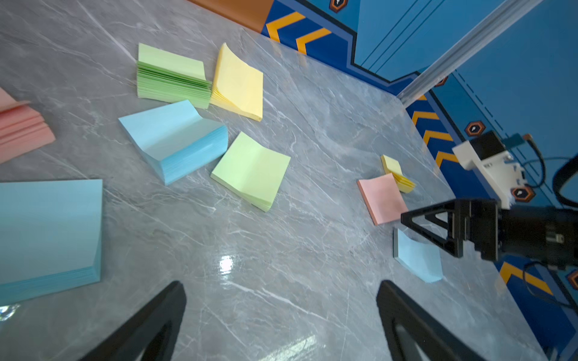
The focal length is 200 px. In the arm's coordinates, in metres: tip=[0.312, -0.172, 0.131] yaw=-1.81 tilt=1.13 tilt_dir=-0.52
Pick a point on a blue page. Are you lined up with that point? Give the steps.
Blue page: at (51, 213)
Going straight down, the gripper lands at: (216, 305)
Error right in the picture: about -0.132 m
Error up in the picture: about 0.050 m
Picture right, in the arm's axes = (cos(yaw), sin(yaw)) = (cos(-1.81), sin(-1.81)) = (-0.237, -0.972)
Picture up, in the arm's axes = (-sin(yaw), cos(yaw)) = (0.972, -0.237)
Move = error right * picture right + error up * picture up = -0.132 * (-0.237, -0.972) + 0.050 * (0.972, -0.237) = (0.080, 0.116) m
Goal = tip + move = (0.312, -0.172) + (0.080, 0.116) = (0.392, -0.056) m
Length of the move = sqrt(0.080^2 + 0.116^2) = 0.141 m
Lined up (within 0.02 m)? 0.141 >= 0.02, so no
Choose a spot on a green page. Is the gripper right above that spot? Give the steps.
Green page: at (161, 59)
Going straight down, the gripper lands at: (216, 305)
Error right in the picture: about -0.118 m
Error up in the picture: about 0.247 m
Picture right, in the arm's axes = (cos(yaw), sin(yaw)) = (cos(-1.81), sin(-1.81)) = (-0.237, -0.972)
Picture up, in the arm's axes = (-sin(yaw), cos(yaw)) = (0.972, -0.237)
Move = error right * picture right + error up * picture up = -0.118 * (-0.237, -0.972) + 0.247 * (0.972, -0.237) = (0.268, 0.056) m
Goal = tip + move = (0.312, -0.172) + (0.268, 0.056) = (0.580, -0.116) m
Length of the move = sqrt(0.268^2 + 0.056^2) = 0.274 m
Lined up (within 0.02 m)? 0.274 >= 0.02, so no
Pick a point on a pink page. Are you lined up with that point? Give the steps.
Pink page: at (380, 191)
Going straight down, the gripper lands at: (216, 305)
Error right in the picture: about 0.260 m
Error up in the picture: about 0.172 m
Picture right, in the arm's axes = (cos(yaw), sin(yaw)) = (cos(-1.81), sin(-1.81)) = (-0.237, -0.972)
Picture up, in the arm's axes = (-sin(yaw), cos(yaw)) = (0.972, -0.237)
Move = error right * picture right + error up * picture up = 0.260 * (-0.237, -0.972) + 0.172 * (0.972, -0.237) = (0.106, -0.293) m
Goal = tip + move = (0.312, -0.172) + (0.106, -0.293) = (0.418, -0.465) m
Length of the move = sqrt(0.106^2 + (-0.293)^2) = 0.312 m
Lined up (within 0.02 m)? 0.312 >= 0.02, so no
